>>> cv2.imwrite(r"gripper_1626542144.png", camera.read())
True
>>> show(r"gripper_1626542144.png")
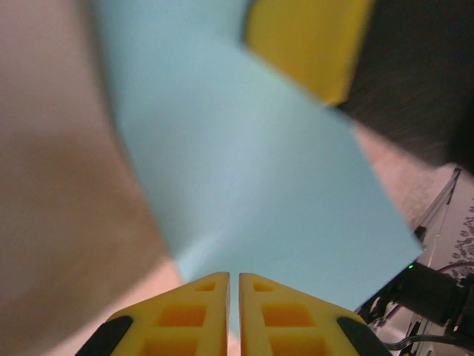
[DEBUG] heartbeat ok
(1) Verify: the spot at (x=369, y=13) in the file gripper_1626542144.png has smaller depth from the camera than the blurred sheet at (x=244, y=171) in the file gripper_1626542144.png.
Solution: yes
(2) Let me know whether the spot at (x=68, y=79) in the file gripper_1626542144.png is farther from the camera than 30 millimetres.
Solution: yes
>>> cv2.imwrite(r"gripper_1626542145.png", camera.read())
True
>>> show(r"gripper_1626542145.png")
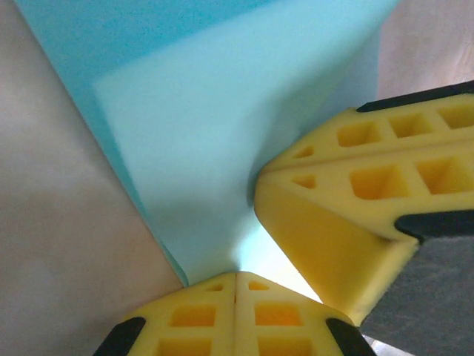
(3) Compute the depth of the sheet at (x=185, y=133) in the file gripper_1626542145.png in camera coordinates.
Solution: 63 millimetres
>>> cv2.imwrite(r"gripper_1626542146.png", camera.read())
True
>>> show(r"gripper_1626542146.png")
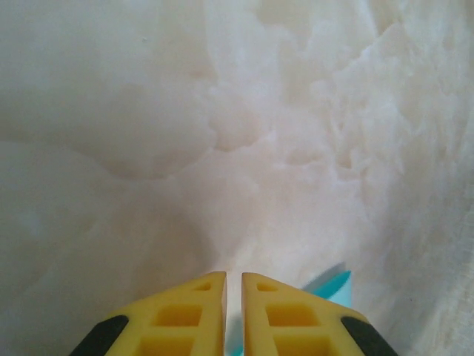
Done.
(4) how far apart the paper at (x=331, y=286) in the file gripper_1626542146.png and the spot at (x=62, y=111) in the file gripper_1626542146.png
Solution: 140 millimetres
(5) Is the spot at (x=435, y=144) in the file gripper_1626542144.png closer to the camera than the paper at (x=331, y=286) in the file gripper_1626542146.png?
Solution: yes
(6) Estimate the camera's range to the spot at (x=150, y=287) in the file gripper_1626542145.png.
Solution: 72 millimetres
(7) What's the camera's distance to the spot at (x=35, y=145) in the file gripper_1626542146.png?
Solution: 67 millimetres
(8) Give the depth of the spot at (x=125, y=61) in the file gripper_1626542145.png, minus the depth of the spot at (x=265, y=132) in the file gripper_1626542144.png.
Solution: -67 millimetres
